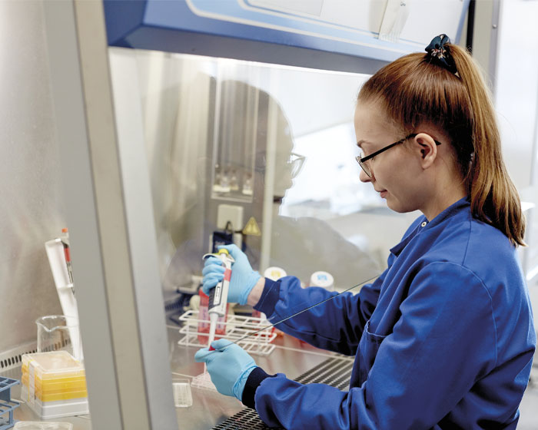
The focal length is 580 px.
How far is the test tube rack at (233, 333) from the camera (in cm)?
127.6
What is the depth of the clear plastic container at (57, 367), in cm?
136.5
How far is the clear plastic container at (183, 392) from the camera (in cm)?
116.0
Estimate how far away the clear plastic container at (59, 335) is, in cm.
150.2
